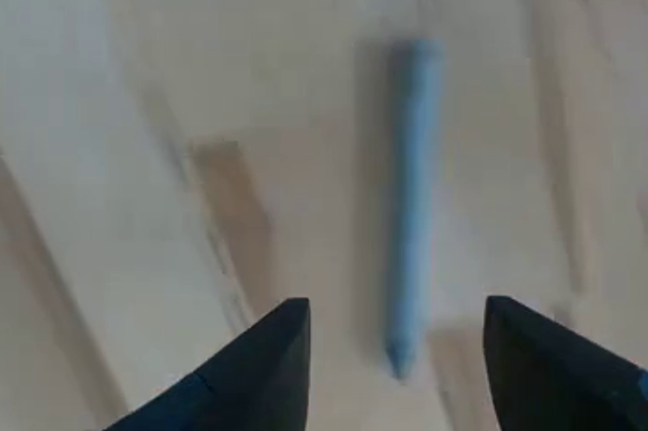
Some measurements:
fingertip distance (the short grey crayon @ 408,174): 4.3 centimeters
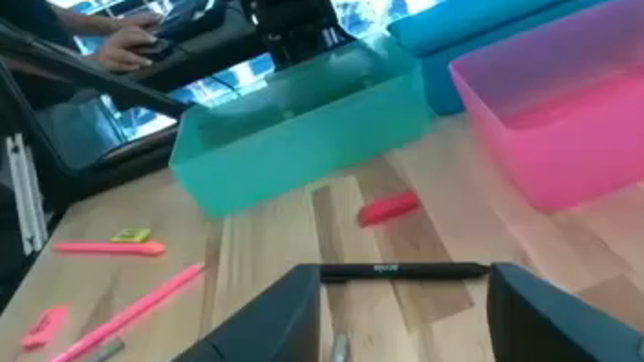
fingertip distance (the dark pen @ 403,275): 29.3 centimeters
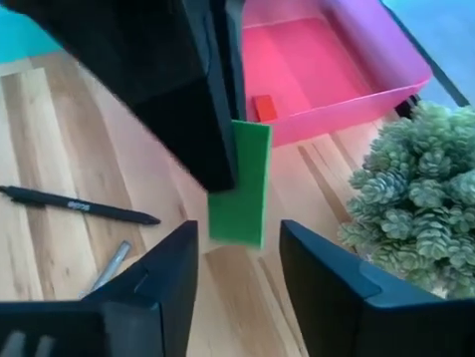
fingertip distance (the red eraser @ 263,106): 26.5 centimeters
